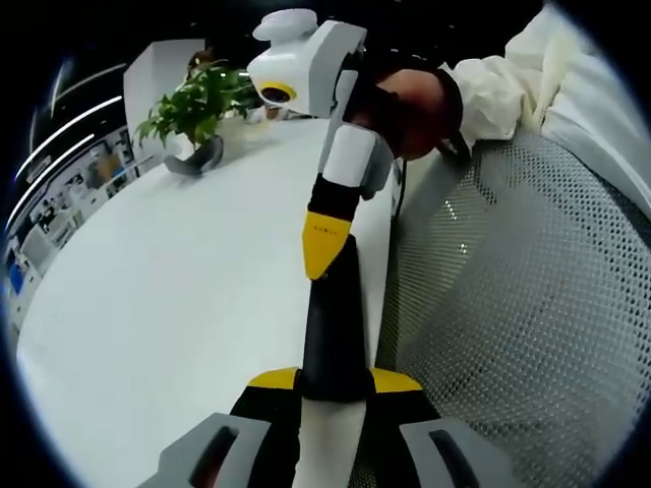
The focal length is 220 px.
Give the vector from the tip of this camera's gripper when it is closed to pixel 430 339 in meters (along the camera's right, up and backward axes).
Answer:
(0.064, 0.000, -0.002)

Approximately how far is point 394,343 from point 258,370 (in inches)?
3.74

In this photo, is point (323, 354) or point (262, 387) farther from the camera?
point (323, 354)

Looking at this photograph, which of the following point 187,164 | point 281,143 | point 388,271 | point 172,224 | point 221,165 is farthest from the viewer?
point 281,143

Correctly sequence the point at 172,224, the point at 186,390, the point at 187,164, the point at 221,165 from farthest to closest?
the point at 221,165, the point at 187,164, the point at 172,224, the point at 186,390

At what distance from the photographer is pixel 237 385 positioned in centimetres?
11.3

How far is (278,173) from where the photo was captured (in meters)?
0.377

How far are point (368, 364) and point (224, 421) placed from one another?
0.093 meters

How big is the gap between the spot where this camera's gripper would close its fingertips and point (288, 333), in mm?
37

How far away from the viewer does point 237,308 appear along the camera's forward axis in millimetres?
158

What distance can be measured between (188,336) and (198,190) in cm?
33.7

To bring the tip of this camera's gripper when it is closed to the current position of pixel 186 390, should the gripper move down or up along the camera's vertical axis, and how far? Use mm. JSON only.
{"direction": "down", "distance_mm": 40}

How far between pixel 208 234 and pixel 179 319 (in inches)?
5.00

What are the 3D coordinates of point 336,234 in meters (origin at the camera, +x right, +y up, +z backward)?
(-0.001, 0.016, -0.121)

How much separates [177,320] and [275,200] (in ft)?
0.680

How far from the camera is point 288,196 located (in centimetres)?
29.7

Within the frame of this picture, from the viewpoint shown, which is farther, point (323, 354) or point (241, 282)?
point (241, 282)

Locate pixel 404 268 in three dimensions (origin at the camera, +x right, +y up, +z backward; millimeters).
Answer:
(59, -6, -184)

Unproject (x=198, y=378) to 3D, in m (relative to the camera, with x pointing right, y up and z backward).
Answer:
(-0.097, -0.082, -0.112)

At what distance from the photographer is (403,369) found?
0.411 ft

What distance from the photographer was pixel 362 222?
9.61 inches

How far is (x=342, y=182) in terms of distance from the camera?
0.345ft

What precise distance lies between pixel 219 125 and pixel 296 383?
2.015ft

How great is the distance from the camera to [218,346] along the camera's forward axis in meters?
0.132

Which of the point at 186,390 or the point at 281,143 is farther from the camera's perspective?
the point at 281,143

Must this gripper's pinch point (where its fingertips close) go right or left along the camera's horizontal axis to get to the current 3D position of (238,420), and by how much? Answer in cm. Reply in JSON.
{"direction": "left", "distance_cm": 3.2}

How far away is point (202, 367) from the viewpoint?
0.119 meters
